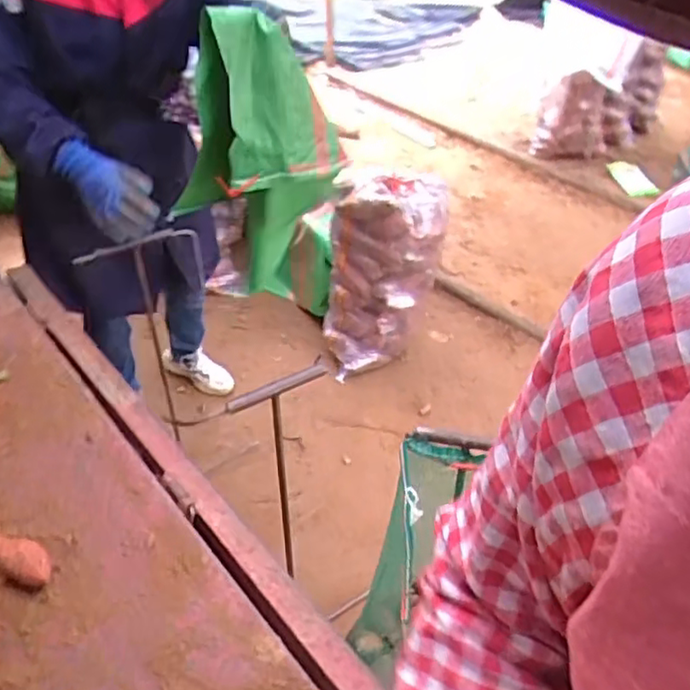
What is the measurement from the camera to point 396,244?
6.123 ft

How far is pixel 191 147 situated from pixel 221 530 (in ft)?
3.273

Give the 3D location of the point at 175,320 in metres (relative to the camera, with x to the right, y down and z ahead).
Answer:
(-0.459, -0.067, 1.778)

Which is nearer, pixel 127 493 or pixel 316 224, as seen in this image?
pixel 127 493

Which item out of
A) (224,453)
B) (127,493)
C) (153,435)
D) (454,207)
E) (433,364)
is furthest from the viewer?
(454,207)

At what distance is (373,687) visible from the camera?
0.674 m

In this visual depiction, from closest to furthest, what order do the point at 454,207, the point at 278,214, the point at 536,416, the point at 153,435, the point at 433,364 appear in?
the point at 536,416
the point at 153,435
the point at 278,214
the point at 433,364
the point at 454,207

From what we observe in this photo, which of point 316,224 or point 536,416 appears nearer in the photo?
point 536,416

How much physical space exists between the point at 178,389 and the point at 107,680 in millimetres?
1420

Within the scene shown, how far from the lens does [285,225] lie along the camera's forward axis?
137.7 centimetres

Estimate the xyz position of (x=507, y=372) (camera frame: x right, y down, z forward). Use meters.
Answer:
(0.517, 0.086, 2.057)

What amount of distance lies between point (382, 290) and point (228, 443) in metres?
0.630

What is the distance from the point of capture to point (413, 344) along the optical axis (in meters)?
2.168

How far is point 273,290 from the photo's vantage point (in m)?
2.443

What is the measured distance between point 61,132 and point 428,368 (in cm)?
131.8

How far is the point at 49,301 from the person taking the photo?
3.908 feet

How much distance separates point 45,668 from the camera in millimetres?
651

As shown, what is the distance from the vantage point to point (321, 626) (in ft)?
2.356

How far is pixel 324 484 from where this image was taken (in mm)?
1762

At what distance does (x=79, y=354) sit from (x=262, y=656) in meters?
0.598

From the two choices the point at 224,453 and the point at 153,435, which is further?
the point at 224,453

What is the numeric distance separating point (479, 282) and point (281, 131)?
1528 mm

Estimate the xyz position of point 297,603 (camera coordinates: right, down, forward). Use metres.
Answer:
(-0.054, 0.292, 0.736)
